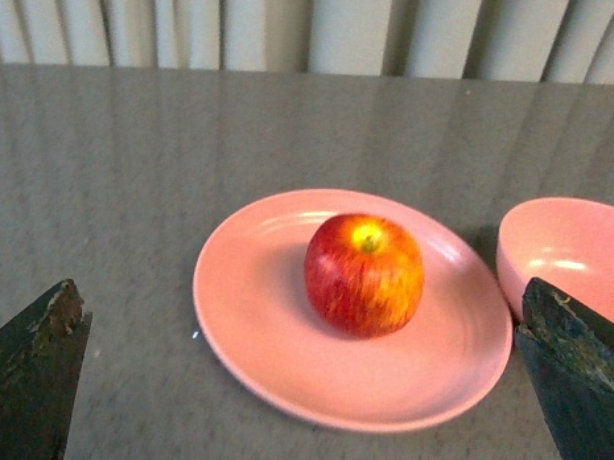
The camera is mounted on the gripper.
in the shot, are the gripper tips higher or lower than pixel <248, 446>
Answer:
In the shot, the gripper tips appear higher than pixel <248, 446>.
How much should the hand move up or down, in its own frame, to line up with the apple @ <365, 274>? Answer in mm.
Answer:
The up/down offset of the apple @ <365, 274> from the tool axis, in the gripper's own frame, is 120 millimetres down.
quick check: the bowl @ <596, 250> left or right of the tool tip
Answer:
Pretty sure it's right.
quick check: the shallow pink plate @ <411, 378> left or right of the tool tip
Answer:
Pretty sure it's right.
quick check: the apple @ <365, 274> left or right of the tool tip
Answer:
Pretty sure it's right.
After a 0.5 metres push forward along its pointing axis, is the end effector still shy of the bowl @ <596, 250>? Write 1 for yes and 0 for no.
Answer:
0
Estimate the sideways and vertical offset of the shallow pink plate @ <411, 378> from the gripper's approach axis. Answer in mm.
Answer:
Move 86 millimetres to the right and 182 millimetres down.
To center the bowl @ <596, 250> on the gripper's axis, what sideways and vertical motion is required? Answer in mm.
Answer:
In the tool frame, pointing the fingers straight at the bowl @ <596, 250> calls for a shift of 240 millimetres to the right and 161 millimetres down.
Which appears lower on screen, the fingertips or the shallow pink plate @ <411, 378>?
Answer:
In the frame, the shallow pink plate @ <411, 378> appears lower than the fingertips.
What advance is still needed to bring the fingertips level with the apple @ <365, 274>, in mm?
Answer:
The apple @ <365, 274> is 143 millimetres ahead.
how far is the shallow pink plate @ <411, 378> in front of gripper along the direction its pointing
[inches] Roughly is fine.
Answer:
Looks like 5 inches.
